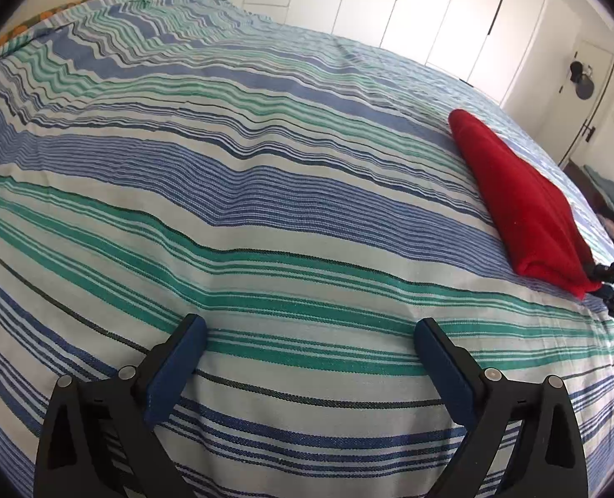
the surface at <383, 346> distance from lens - 3.7 inches
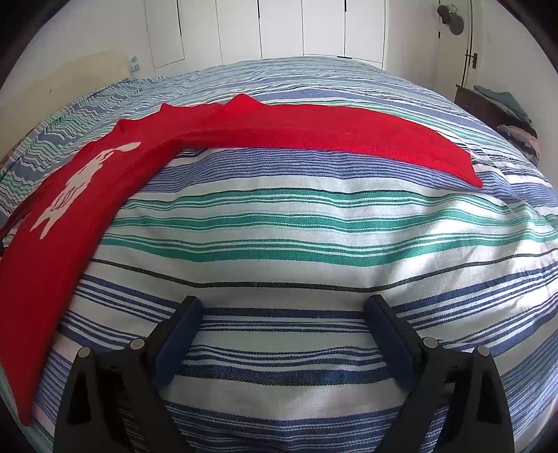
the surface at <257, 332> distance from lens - 3.4 inches
